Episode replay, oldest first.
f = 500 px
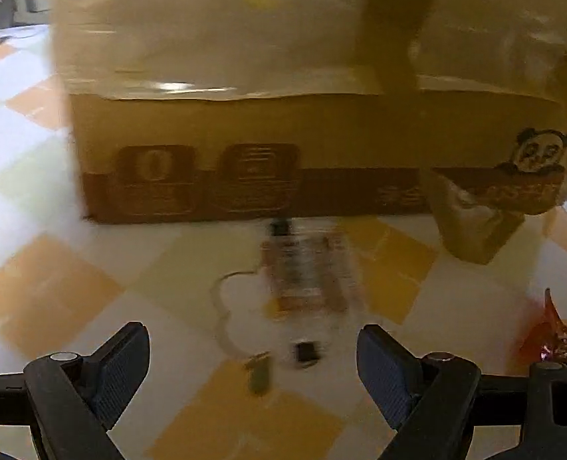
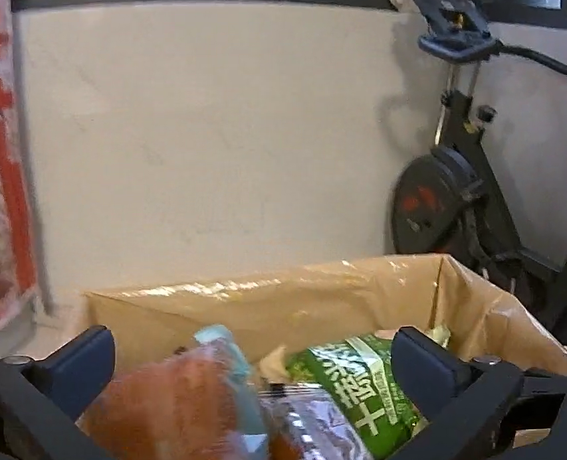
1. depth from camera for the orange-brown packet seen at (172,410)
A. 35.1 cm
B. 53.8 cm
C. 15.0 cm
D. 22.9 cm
D.
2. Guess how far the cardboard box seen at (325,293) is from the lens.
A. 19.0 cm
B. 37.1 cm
B.
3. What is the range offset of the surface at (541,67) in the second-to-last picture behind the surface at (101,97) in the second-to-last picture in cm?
2.6 cm
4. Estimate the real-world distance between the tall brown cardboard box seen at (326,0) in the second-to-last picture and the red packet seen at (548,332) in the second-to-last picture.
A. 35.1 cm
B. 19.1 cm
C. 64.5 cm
B.
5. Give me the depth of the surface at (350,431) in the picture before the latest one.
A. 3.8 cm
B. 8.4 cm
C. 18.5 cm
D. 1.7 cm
C.
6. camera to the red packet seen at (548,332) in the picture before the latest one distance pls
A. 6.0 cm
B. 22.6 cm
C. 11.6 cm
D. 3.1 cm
B.
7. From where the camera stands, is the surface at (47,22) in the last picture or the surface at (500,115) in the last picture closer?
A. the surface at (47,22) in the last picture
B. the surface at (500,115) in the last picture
A.
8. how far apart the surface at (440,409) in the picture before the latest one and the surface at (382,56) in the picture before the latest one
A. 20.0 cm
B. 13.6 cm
B.
